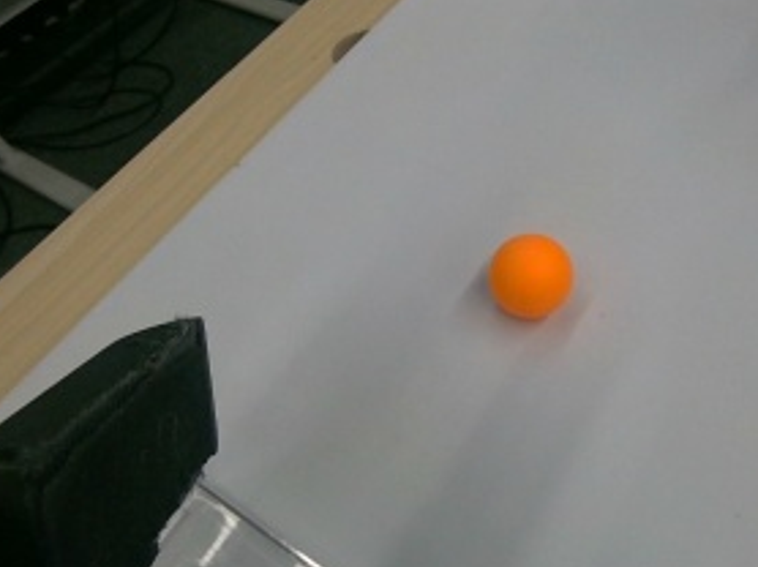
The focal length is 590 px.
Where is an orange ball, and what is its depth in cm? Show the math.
Position in the image: (533, 276)
Opposite edges: (489, 276), (571, 276)
Size in the image = 571 − 489 = 82 px
Real size ≈ 3.8 cm
Distance from the camera = focal length × real size / size in the image = 590 × 3.8 / 82 = 27.3 cm
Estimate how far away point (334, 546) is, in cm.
25.8
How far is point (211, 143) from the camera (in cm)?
43.7
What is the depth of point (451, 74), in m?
0.416
